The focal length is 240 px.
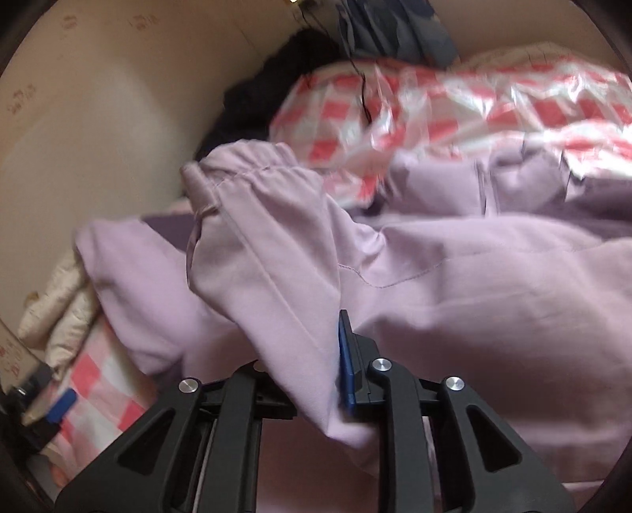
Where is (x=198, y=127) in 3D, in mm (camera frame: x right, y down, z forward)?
(-400, -459, 703)

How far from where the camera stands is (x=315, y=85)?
549 mm

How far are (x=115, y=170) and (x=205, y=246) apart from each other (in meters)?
0.746

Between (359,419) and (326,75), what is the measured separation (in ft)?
2.434

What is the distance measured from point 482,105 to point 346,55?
54.6 cm

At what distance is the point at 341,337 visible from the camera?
93mm

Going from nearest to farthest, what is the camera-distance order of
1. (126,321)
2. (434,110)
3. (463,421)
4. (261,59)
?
(463,421), (126,321), (434,110), (261,59)

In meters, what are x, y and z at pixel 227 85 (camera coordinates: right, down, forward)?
(-0.339, -0.688, 0.753)

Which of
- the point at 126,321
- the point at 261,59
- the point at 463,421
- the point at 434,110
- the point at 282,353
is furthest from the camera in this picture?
the point at 261,59

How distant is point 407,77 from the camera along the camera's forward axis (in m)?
0.435

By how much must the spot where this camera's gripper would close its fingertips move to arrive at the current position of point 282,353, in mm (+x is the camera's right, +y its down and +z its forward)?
(-11, -5, -55)

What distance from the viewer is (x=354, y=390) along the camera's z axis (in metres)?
0.069

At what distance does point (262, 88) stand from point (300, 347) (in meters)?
0.711

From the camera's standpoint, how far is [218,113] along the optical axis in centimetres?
74.7

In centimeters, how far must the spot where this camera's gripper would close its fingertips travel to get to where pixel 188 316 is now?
17.7

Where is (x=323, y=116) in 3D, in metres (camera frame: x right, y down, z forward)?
(0.026, -0.335, 0.512)

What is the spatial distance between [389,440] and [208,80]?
3.475 ft

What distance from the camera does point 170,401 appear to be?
56 millimetres

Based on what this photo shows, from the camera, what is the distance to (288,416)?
68mm

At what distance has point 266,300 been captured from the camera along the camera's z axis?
0.081 meters

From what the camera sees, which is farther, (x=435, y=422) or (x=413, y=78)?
(x=413, y=78)

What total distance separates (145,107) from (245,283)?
2.831ft

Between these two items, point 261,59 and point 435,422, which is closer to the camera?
point 435,422

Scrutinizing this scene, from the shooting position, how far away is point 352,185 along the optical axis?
0.382 metres

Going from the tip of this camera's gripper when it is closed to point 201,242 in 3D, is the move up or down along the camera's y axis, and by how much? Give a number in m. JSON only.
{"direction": "up", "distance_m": 0.042}

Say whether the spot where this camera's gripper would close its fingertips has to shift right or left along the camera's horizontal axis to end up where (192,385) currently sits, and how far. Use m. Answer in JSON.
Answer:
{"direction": "left", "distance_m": 0.041}

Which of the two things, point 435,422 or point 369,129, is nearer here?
point 435,422
